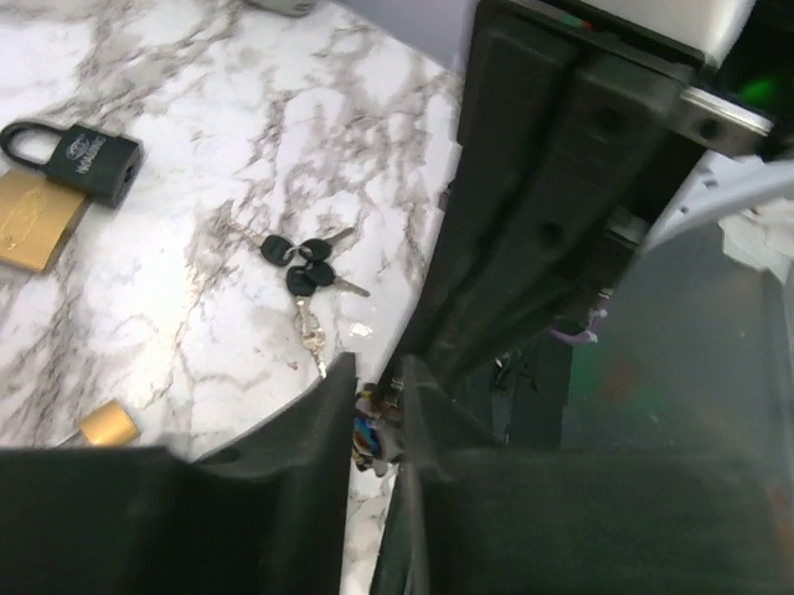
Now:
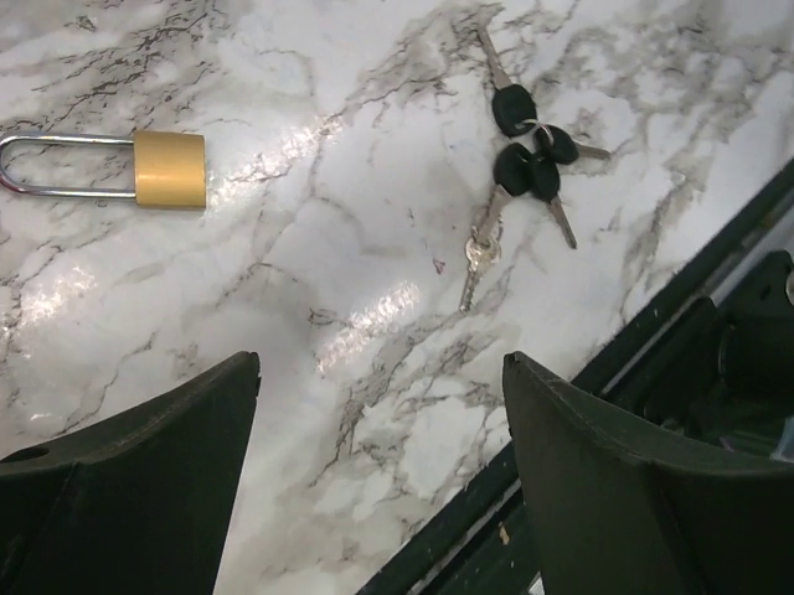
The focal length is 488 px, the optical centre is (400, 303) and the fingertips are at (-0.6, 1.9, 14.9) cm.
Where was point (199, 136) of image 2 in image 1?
[112, 401]
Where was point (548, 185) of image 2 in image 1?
[326, 275]
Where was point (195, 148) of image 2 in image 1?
[114, 408]
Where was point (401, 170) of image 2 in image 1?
[235, 331]
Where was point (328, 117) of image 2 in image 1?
[174, 335]
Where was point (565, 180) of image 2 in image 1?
[335, 263]
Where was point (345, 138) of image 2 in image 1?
[191, 338]
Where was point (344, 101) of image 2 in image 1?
[177, 320]
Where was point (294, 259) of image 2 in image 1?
[208, 423]
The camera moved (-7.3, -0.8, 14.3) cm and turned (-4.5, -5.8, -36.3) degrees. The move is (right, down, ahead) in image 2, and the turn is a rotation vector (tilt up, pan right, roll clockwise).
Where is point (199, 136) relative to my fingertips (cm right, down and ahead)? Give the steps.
Match in image 1: (112, 401)
Lens distortion: small
Corrected for the turn = (112, 401) rotated by (4.5, 5.8, 36.3) degrees = (181, 196)
Shift in y = 196 - 136 = 60 px
Pixels from centre = 196 - 303 = -107 px
Depth = (focal length × move down - pixels from centre × move ahead) / shift = (488 × (-0.8) - (-107) × 14.3) / 60 = (-390.4 - (-1530.1)) / 60 = 1139.7 / 60 = 19.0 cm
Right of the camera = (x - centre x) × depth / focal length = (199 - 400) × 19.0 / 488 = -7.8 cm
Down from the camera = (y - centre y) × depth / focal length = (136 - 303) × 19.0 / 488 = -6.5 cm
From the fingertips = (right, down, depth) - fingertips = (-7.8, -6.5, 19.0) - (-0.6, 1.9, 14.9) = (-7.2, -8.4, 4.1) cm
Is that point where the fingertips would close? no
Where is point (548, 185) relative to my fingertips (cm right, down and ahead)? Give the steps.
Match in image 1: (326, 275)
Lens distortion: small
Corrected for the turn = (326, 275) rotated by (4.5, 5.8, 36.3) degrees = (415, 216)
Shift in x = 415 - 548 = -133 px
Pixels from centre = 415 - 400 = 15 px
Depth = (focal length × move right - pixels from centre × move ahead) / shift = (488 × (-7.3) - 15 × 14.3) / (-133) = (-3562.4 - 214.5) / (-133) = -3776.9 / (-133) = 28.4 cm
Right of the camera = (x - centre x) × depth / focal length = (548 - 400) × 28.4 / 488 = 8.6 cm
Down from the camera = (y - centre y) × depth / focal length = (185 - 303) × 28.4 / 488 = -6.9 cm
From the fingertips = (right, down, depth) - fingertips = (8.6, -6.9, 28.4) - (-0.6, 1.9, 14.9) = (9.2, -8.8, 13.5) cm
Is that point where the fingertips would close? no
